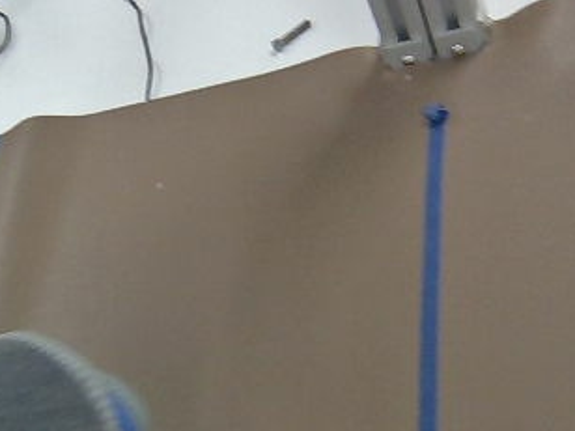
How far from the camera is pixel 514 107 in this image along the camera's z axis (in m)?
0.577

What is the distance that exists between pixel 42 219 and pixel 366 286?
0.947ft

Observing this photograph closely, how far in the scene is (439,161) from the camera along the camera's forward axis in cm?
57.3

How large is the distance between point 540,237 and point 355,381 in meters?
0.133

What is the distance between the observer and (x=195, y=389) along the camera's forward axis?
0.538 m

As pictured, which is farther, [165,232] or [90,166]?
[90,166]

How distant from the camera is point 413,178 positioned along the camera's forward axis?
0.573m

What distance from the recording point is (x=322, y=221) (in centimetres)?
58.0

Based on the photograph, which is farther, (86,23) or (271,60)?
(86,23)

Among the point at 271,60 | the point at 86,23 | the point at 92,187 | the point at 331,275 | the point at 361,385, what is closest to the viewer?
the point at 361,385

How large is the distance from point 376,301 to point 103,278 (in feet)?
0.685

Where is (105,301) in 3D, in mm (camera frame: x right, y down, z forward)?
(-130, 61, 609)

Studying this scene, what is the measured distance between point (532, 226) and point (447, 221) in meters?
0.049

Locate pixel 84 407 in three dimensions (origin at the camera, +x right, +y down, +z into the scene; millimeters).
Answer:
(-48, 46, 201)

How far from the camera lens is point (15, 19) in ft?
3.535

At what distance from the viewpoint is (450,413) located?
473 millimetres

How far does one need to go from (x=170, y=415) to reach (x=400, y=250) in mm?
176

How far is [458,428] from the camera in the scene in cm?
46.6

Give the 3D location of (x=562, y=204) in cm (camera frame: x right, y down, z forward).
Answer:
(15.6, -0.5, 52.4)

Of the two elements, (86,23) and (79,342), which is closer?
(79,342)

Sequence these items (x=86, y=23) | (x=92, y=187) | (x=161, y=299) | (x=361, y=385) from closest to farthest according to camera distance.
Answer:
(x=361, y=385)
(x=161, y=299)
(x=92, y=187)
(x=86, y=23)

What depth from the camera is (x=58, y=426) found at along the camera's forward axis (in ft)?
0.654

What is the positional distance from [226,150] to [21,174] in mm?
195
